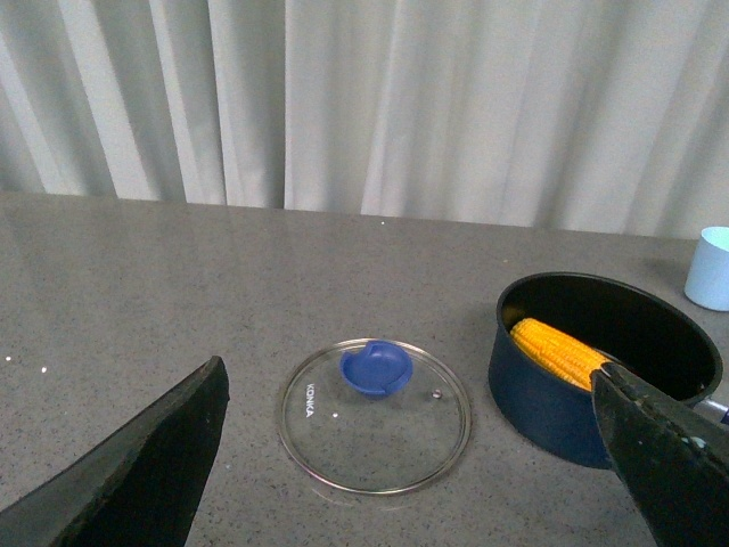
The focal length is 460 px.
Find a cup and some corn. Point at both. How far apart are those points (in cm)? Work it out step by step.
Cup: at (707, 282), depth ≈ 53.2 cm
Corn: at (571, 359), depth ≈ 37.6 cm
Difference in the image plane ≈ 24.3 cm
Depth difference = 53.2 − 37.6 = 15.6 cm
Distance = √(difference in the image plane² + depth difference²) = √(24.3² + 15.6²) = 28.9 cm
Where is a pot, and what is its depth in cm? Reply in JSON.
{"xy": [641, 333], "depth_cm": 42.2}
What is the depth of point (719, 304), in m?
0.54
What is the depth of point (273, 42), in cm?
63.3
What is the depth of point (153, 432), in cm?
7.4
